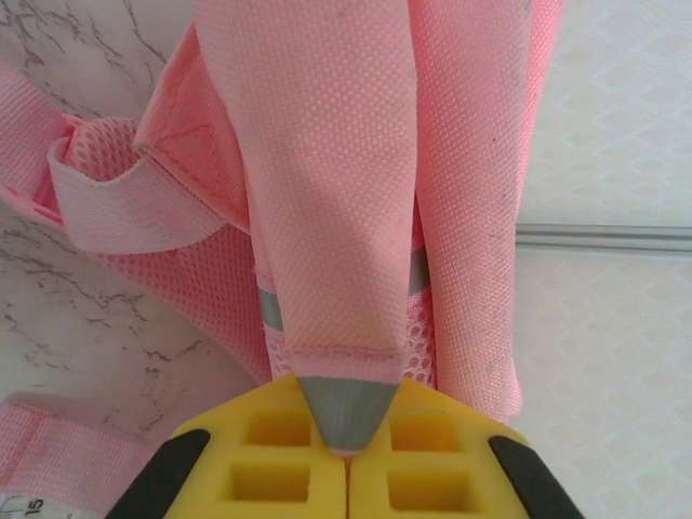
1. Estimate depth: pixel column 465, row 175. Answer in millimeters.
75 millimeters
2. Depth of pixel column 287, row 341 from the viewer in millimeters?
68 millimeters
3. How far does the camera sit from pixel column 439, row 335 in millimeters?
88 millimeters
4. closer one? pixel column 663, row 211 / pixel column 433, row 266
pixel column 433, row 266
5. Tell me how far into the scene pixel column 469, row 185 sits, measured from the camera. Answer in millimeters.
76 millimeters
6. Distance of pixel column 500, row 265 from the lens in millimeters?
82 millimeters
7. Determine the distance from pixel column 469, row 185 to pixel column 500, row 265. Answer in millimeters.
18 millimeters
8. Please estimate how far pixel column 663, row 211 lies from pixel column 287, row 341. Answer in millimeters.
680 millimeters
